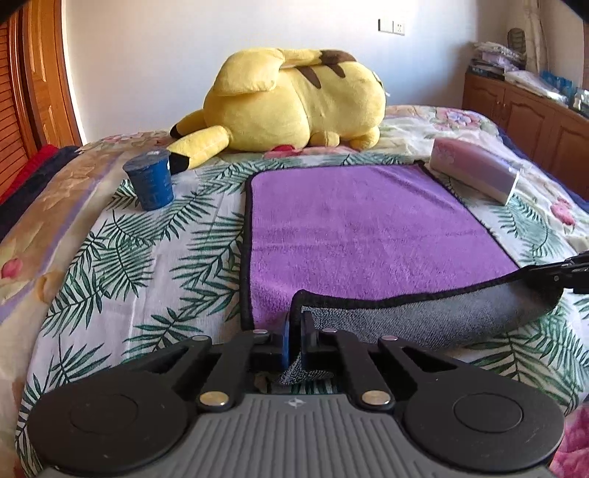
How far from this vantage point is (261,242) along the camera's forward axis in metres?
0.260

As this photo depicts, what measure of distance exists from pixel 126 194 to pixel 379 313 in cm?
38.8

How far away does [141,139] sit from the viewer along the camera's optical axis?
0.623m

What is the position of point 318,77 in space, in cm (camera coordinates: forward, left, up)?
(47.0, -4.3, 36.0)

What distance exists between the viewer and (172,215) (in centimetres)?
31.2

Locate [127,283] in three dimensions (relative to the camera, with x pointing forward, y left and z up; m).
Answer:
(0.226, 0.163, -0.027)

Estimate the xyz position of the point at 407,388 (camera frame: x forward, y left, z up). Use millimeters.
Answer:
(66, -31, -37)

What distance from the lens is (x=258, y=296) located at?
0.676 feet

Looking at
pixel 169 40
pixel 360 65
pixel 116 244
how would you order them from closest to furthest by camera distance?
pixel 116 244 < pixel 360 65 < pixel 169 40

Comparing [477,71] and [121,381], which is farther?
[477,71]

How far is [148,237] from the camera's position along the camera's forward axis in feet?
0.922

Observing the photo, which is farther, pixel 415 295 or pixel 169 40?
pixel 169 40

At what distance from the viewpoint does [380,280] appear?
224mm

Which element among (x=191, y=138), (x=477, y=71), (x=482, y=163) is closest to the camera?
(x=482, y=163)

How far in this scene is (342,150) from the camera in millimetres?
526

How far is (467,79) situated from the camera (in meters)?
1.278

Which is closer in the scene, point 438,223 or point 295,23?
point 438,223

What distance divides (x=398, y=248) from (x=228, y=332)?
17.4 centimetres

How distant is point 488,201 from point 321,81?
15.18 inches

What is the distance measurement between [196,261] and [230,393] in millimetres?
206

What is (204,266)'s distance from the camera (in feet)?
0.803

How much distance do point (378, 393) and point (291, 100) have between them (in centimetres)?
52.3

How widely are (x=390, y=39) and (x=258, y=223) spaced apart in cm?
160.1
